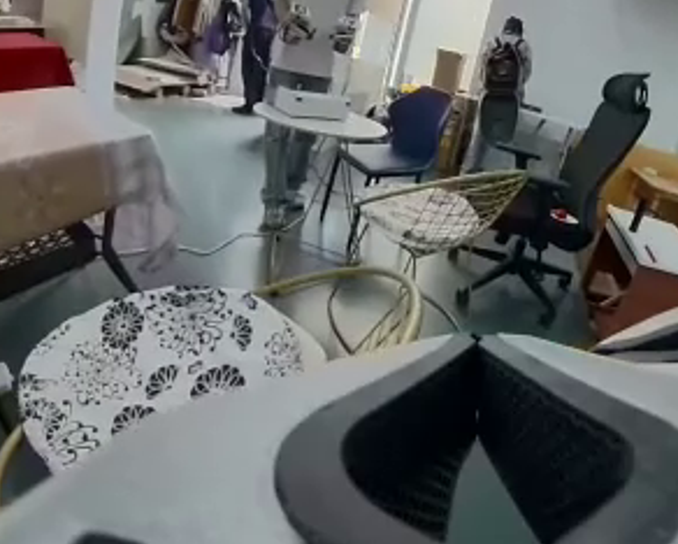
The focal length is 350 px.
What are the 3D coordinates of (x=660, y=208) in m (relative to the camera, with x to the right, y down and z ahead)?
(2.900, -0.411, 2.302)

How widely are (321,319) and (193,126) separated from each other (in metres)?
2.50

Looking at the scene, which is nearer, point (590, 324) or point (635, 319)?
point (635, 319)

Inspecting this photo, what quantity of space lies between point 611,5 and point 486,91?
1.90 metres

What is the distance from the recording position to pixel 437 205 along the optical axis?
44.92 inches

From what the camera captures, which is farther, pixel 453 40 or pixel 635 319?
pixel 453 40

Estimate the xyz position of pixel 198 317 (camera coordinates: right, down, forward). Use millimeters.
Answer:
(-246, 84, 665)

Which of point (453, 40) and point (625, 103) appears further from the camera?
point (453, 40)

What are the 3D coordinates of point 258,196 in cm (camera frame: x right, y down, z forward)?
(-49.1, -43.3, 218.3)

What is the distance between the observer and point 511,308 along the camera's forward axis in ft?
4.92

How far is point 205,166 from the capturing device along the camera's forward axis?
2447 millimetres

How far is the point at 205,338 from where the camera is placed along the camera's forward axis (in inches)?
25.11

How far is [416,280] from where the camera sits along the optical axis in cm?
165.9

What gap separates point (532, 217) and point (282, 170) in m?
1.29

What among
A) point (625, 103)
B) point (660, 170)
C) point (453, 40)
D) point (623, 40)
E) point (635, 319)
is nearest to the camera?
point (625, 103)

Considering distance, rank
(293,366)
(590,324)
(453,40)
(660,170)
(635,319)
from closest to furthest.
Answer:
1. (293,366)
2. (635,319)
3. (590,324)
4. (660,170)
5. (453,40)

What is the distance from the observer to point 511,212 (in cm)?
120.8

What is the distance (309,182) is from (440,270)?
3.777ft

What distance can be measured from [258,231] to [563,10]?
3359 mm

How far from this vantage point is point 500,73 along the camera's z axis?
2022 millimetres

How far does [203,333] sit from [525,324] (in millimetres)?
1279

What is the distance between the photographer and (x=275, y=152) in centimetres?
181.1

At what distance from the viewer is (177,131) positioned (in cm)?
291.2
